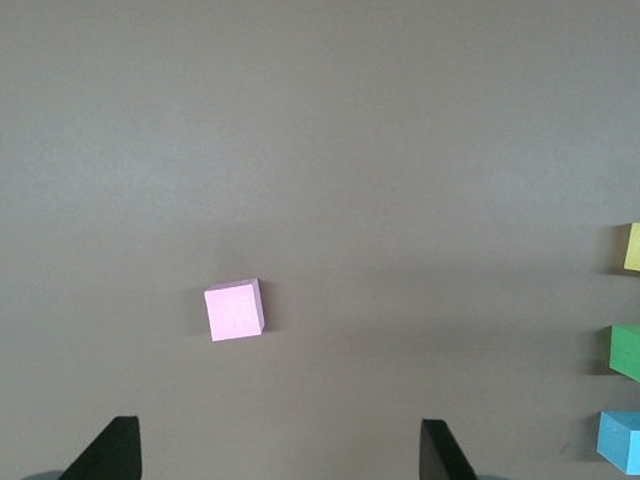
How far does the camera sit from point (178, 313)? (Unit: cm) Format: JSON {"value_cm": 62.0}
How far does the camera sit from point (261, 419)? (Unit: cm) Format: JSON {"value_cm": 63.2}
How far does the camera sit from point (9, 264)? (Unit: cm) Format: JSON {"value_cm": 60.8}
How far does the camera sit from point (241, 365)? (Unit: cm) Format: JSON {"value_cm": 62.7}
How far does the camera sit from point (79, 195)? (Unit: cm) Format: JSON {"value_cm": 60.8}
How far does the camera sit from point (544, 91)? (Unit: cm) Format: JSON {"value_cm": 62.6}
